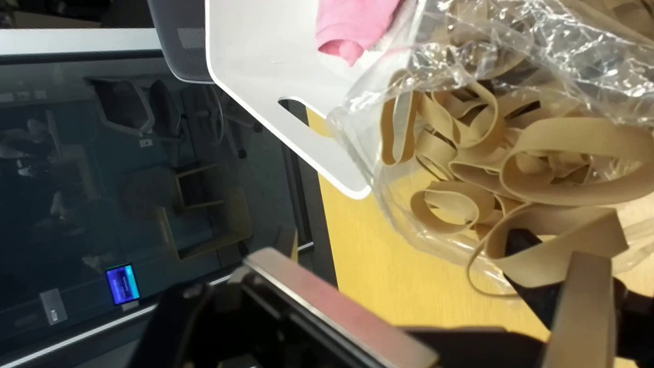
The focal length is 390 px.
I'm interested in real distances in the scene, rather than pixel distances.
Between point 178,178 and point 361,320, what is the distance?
368.1 cm

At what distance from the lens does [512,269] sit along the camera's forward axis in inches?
5.89

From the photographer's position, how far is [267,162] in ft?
9.42

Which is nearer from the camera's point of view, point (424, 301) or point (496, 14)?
point (496, 14)

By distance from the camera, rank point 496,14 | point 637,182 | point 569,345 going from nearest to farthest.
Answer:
point 569,345 < point 637,182 < point 496,14

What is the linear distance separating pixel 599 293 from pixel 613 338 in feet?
0.06

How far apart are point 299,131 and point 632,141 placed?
0.933 feet

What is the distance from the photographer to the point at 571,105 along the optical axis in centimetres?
14.9

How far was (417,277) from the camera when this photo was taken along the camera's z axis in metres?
0.51

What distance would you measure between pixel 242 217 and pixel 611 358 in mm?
3446

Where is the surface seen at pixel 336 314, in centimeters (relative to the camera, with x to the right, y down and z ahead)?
(0.2, 3.0, 8.9)

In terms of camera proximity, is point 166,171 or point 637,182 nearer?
point 637,182

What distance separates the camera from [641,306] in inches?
4.39

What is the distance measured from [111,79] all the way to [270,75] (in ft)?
7.46

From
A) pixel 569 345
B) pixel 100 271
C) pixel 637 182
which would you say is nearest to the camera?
pixel 569 345

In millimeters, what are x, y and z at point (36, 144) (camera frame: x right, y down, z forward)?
(-2300, -314, 3086)

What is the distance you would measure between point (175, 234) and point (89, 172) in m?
0.85

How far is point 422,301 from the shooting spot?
0.51 m

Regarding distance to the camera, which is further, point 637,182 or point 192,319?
point 637,182

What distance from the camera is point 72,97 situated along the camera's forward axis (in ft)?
10.34

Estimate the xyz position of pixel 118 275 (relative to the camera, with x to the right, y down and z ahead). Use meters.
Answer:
(-1.022, 0.449, 1.904)

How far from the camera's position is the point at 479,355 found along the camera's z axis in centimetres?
8.6

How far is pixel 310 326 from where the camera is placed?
0.290 ft
